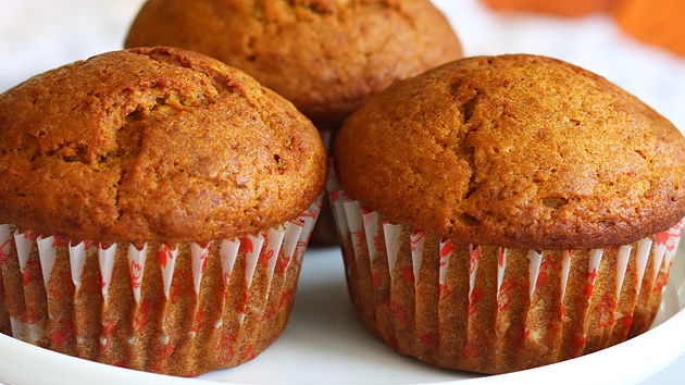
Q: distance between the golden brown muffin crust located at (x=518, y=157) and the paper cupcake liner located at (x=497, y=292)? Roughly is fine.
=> 1 in
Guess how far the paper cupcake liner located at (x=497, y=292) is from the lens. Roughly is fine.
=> 16 in
